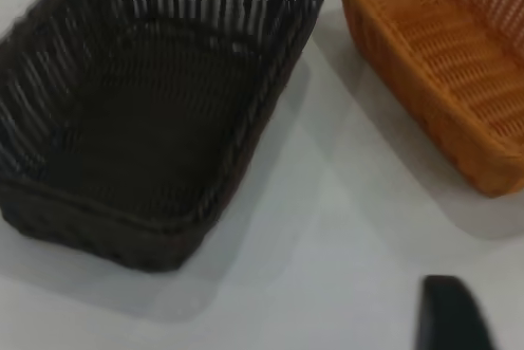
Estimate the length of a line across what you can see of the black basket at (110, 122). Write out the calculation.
Physical size ≈ 20.4 cm
Opposite edges: (13, 28), (255, 143)
Size in the image = √((255 - 13)² + (143 - 28)²) = 268 px
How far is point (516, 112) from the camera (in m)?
0.618
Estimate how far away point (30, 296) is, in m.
0.474
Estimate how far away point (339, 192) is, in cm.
55.3
